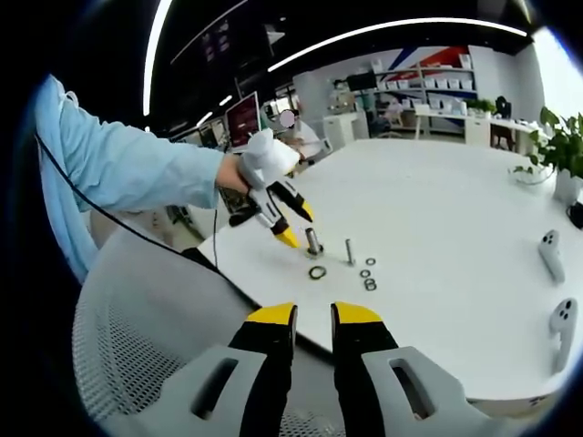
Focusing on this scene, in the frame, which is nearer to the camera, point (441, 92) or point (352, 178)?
point (352, 178)

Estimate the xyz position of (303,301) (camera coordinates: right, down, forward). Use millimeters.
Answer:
(-1, 143, 312)

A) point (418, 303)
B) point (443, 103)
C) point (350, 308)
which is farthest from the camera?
point (443, 103)

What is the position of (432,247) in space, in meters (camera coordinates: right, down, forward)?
(0.255, 0.055, 0.321)

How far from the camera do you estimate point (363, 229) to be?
433 mm

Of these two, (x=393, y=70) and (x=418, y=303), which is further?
(x=393, y=70)

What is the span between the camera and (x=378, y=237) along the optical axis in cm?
39.8

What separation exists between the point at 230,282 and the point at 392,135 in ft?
16.577

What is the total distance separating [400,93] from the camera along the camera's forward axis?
173.27 inches

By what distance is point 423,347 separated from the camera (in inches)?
7.09

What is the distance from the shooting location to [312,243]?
38.2 cm

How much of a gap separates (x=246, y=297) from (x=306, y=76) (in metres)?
6.096

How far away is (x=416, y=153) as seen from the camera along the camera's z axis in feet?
2.551

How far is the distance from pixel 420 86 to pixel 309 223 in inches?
242.27

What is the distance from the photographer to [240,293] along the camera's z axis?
38.1 cm

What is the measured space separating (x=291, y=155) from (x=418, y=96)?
243.67 inches

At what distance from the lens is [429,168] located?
23.88 inches
